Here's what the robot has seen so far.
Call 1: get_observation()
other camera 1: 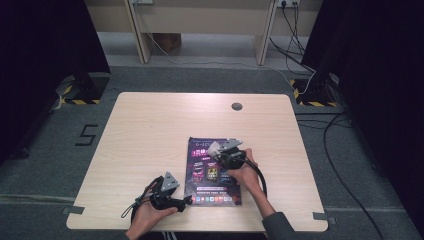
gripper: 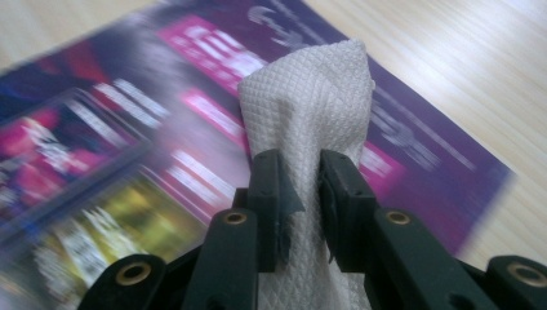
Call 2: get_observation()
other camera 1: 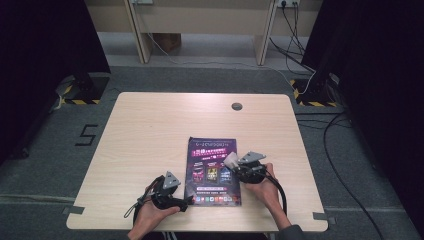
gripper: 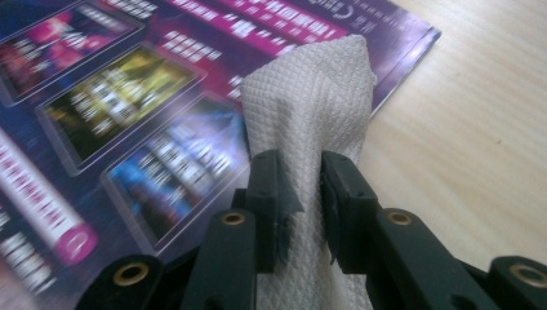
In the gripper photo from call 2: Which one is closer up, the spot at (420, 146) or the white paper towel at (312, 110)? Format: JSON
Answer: {"estimate": "white paper towel at (312, 110)"}
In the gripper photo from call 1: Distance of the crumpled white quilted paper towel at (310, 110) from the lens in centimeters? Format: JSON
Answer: {"estimate_cm": 9.7}
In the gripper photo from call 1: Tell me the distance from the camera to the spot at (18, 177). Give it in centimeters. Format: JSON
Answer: {"estimate_cm": 10.3}
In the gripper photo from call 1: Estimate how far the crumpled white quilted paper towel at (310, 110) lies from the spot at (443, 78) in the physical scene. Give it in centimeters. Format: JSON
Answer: {"estimate_cm": 12.1}
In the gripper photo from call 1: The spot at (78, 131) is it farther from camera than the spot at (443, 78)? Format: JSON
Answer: {"estimate": false}
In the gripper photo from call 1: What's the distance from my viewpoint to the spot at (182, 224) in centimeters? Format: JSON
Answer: {"estimate_cm": 10.4}
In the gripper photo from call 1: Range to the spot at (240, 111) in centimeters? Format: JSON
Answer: {"estimate_cm": 12.8}
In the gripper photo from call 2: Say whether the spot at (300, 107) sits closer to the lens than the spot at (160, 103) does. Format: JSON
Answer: {"estimate": true}
